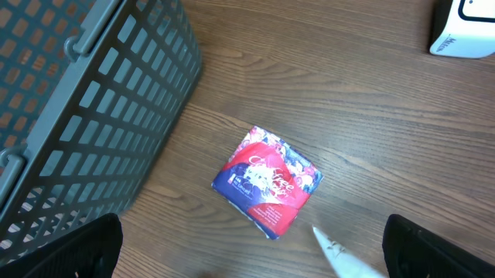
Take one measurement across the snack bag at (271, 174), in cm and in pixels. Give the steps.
True size ~ 12.0 cm
Edges: (243, 212), (292, 149)
Size in pixels = sqrt((292 - 243)**2 + (212 - 149)**2) = 80 px
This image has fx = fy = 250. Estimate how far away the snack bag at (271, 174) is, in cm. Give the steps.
Depth = focal length * true size / size in pixels = 250 * 12.0 / 80 = 37.5 cm
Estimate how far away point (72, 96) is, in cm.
20.1
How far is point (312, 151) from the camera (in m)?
0.425
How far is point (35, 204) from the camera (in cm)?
23.6
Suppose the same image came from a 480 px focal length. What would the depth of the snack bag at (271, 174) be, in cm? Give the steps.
Depth = focal length * true size / size in pixels = 480 * 12.0 / 80 = 72.0 cm
